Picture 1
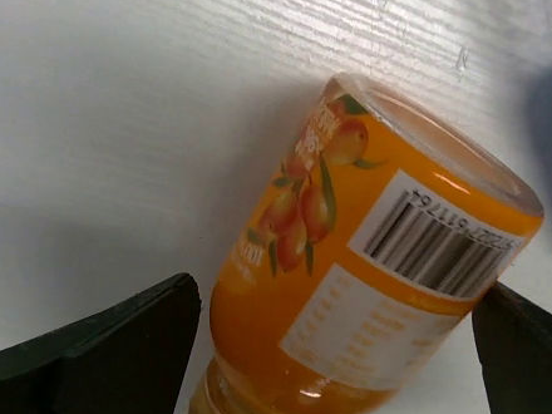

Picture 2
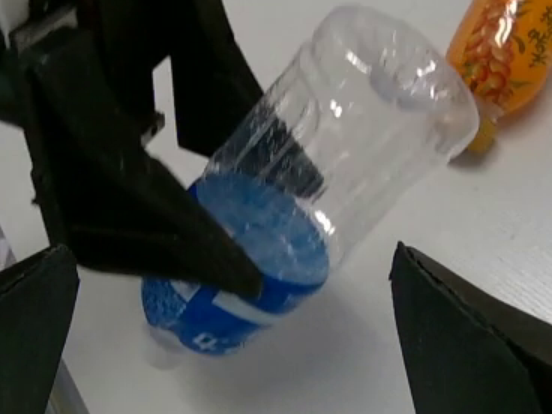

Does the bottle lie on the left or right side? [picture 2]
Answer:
right
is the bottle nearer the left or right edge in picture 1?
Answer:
right
